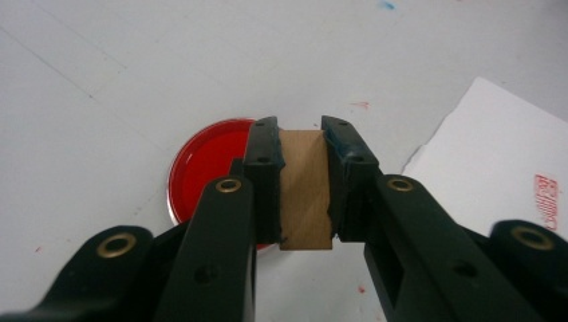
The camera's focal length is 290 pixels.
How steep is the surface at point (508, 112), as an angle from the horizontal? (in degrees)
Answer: 0°.
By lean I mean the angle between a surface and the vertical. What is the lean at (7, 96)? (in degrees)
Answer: 90°.
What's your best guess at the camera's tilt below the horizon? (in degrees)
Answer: 68°.
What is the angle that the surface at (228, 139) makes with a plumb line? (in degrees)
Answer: 86°.
